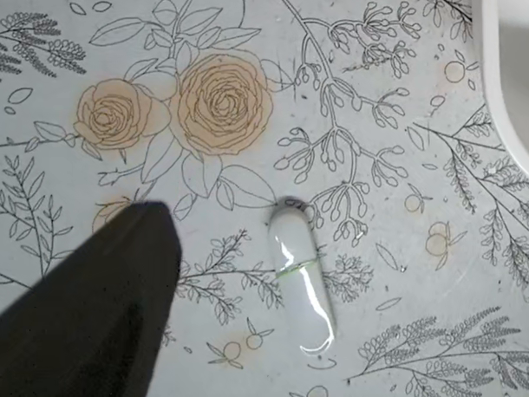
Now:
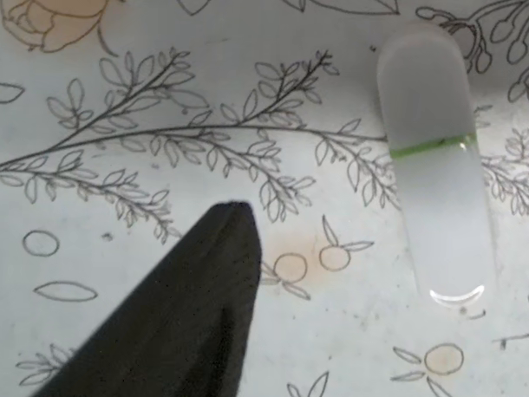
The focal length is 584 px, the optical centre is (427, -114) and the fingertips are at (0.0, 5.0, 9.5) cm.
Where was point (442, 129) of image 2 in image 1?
[301, 258]
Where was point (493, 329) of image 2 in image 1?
[341, 373]
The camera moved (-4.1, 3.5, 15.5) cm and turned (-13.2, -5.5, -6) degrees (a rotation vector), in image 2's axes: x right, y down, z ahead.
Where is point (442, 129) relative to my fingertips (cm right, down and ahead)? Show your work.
Match in image 1: (301, 258)
Lens distortion: small
Without the rotation = (301, 258) rotated by (13.2, 5.5, 6) degrees = (342, 76)
Parallax in x = 342 - 442 = -100 px
Pixels from centre = 342 - 427 = -85 px
Depth = (focal length * move right - pixels from centre * move ahead) / parallax = (584 * (-4.1) - (-85) * 15.5) / (-100) = (-2394.4 - (-1317.5)) / (-100) = -1076.9 / (-100) = 10.8 cm
Right of the camera ~ 0.3 cm
Down from the camera ~ 4.2 cm
From the fingertips = (right, down, depth) - fingertips = (0.3, 4.2, 10.8) - (0.0, 5.0, 9.5) = (0.3, -0.8, 1.3) cm
If I closed now, would that point be between the fingertips? maybe
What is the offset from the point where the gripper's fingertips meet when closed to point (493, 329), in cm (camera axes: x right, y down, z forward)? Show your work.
Match in image 1: (341, 373)
Lens distortion: small, but non-square pixels can throw off triangulation
Estimated depth ~ 12.7 cm
Right of the camera ~ 1.4 cm
Down from the camera ~ 9.0 cm
From the fingertips = (right, down, depth) - fingertips = (1.4, 9.0, 12.7) - (0.0, 5.0, 9.5) = (1.4, 4.0, 3.2) cm
If I closed now, would that point be between the fingertips? no
